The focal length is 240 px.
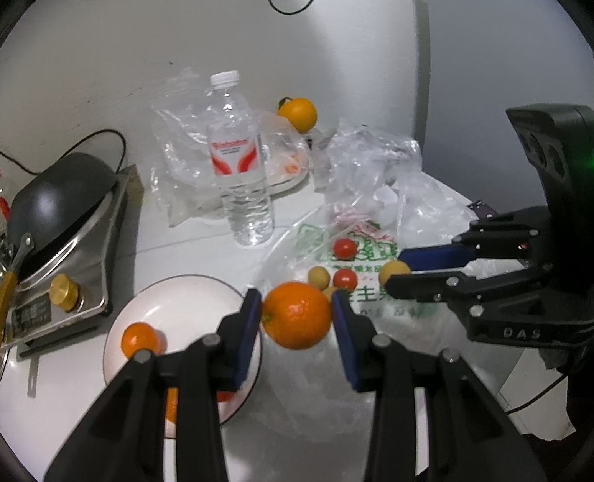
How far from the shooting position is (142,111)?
16.05 inches

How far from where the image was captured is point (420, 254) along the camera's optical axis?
155 millimetres

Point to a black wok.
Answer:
(55, 205)

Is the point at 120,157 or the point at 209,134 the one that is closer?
the point at 209,134

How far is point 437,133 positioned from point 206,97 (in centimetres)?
59.5

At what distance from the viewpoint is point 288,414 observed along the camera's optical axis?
157 millimetres

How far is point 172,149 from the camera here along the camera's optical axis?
0.995 feet

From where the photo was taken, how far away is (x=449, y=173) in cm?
55.1

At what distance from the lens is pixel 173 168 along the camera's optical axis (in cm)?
30.3

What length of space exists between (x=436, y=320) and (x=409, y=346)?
0.05 metres

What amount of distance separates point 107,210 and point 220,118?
0.812 ft

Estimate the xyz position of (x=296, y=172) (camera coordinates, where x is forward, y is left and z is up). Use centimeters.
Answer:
(39.5, 0.1, 11.8)

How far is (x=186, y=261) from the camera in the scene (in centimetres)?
30.9

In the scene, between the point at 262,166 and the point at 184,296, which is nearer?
the point at 184,296

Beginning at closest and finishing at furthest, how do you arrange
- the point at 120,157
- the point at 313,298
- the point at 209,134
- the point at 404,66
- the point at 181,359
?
the point at 181,359 → the point at 313,298 → the point at 209,134 → the point at 120,157 → the point at 404,66

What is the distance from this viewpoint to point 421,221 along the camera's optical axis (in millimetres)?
306

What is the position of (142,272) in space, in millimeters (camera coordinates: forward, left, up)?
(293, 230, -48)

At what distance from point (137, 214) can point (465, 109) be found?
32.39 inches

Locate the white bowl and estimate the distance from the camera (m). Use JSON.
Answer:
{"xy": [173, 293], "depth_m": 0.237}

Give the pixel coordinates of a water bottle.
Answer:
[239, 163]
